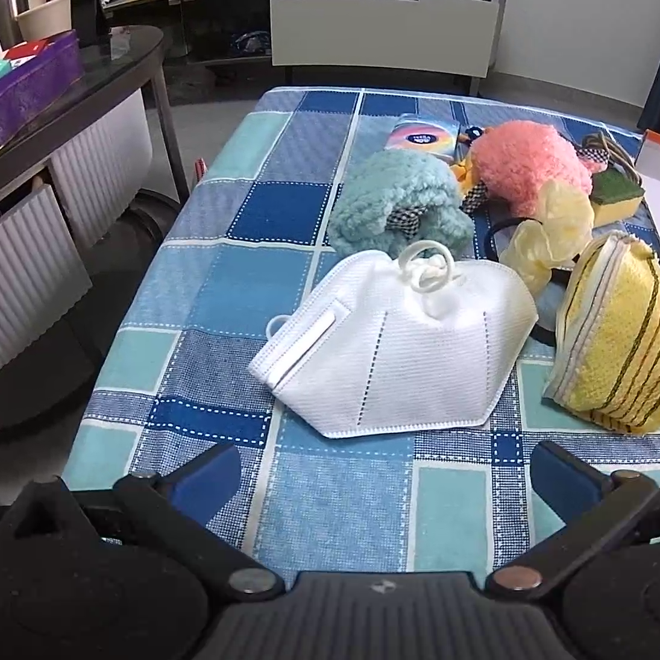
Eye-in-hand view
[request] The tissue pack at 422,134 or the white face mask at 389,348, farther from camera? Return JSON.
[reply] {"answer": "tissue pack"}
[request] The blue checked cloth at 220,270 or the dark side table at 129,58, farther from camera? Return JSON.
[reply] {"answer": "dark side table"}
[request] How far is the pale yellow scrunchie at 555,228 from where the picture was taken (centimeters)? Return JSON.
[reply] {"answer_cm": 20.4}
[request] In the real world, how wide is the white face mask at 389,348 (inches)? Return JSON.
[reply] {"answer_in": 3.8}
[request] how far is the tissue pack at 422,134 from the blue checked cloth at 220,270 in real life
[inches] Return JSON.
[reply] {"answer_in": 7.6}
